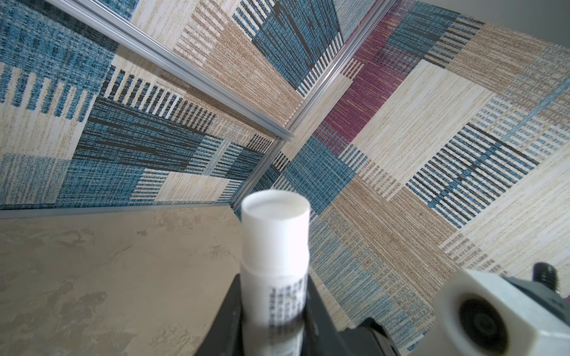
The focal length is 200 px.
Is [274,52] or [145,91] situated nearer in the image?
[145,91]

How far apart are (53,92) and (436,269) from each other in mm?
906

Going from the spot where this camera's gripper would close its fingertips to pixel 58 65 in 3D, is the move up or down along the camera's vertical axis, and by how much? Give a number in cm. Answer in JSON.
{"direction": "up", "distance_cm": 20.6}

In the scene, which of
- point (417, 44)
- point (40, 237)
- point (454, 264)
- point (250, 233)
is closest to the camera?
point (250, 233)

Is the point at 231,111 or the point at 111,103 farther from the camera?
the point at 231,111

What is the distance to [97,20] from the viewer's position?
27.1 centimetres

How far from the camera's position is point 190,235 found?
596 mm

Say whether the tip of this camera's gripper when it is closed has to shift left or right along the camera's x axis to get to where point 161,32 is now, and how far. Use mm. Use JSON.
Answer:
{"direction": "left", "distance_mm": 200}

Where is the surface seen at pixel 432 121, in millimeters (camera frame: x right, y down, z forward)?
(452, -135, 568)

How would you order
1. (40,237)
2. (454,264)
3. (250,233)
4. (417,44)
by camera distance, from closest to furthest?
(250,233) < (40,237) < (454,264) < (417,44)

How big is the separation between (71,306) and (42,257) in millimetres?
99

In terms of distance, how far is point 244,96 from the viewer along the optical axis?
1.872 ft

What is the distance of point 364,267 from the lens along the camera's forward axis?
0.629 metres

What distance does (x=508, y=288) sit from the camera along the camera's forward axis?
86 millimetres

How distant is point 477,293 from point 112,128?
0.555 m

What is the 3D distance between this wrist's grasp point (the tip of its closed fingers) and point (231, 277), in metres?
0.551

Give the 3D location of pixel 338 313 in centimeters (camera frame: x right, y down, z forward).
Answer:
(21.5, 43.4, 65.6)

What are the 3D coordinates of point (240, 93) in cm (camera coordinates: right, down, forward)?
(-9.2, -20.5, 55.3)

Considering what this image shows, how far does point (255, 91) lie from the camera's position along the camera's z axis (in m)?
0.582

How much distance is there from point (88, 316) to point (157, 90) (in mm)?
401

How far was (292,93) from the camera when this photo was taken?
2.257 ft

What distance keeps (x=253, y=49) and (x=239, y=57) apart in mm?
39

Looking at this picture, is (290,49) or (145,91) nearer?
(145,91)

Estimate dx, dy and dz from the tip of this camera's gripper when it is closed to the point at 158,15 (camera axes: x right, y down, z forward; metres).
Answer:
(-0.196, -0.302, 0.247)

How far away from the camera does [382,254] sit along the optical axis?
1.987 feet

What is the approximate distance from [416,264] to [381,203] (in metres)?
0.176

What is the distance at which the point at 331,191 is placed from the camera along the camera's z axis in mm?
704
